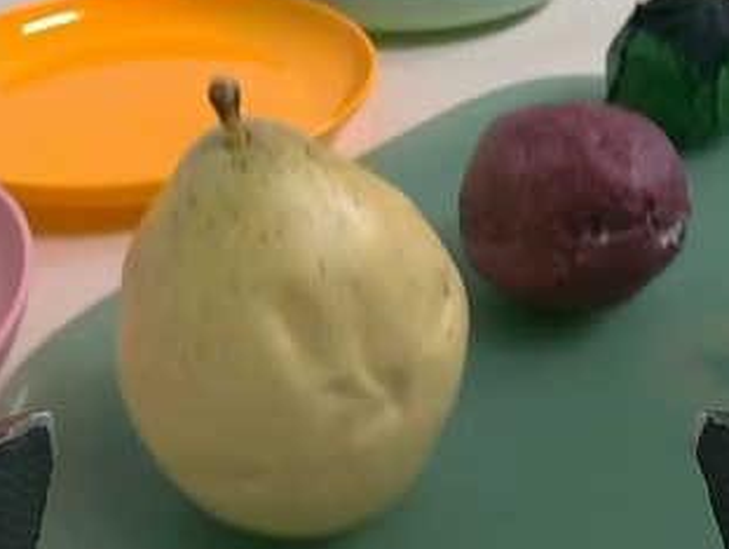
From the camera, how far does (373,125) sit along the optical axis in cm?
37.1

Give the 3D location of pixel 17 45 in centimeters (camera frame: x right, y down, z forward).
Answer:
(-15.7, -10.3, 41.8)

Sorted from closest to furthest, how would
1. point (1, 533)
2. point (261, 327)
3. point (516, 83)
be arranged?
point (1, 533) < point (261, 327) < point (516, 83)

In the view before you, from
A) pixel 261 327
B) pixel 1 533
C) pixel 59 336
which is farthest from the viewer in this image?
pixel 59 336

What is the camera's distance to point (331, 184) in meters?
0.167

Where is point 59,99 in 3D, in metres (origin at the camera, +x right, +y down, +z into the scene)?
(-0.129, -0.074, 0.392)

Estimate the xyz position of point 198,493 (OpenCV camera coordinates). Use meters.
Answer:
(-0.032, 0.042, 0.173)

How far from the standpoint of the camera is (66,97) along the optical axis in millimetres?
395

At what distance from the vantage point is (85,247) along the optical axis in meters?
0.299

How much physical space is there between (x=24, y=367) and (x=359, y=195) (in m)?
0.124

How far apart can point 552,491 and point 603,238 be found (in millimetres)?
64

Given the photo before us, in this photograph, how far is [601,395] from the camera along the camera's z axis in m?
0.237

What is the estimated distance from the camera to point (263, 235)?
0.158 meters

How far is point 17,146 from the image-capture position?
0.355m

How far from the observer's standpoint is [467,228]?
0.254 meters

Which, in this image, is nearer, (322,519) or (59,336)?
(322,519)

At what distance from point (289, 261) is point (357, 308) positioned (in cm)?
1.4

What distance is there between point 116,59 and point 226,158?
0.289 metres

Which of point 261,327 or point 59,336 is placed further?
point 59,336

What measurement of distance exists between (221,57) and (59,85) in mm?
73

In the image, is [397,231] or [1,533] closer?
[1,533]

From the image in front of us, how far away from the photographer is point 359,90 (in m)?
0.364

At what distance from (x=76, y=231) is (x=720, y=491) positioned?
0.252 meters
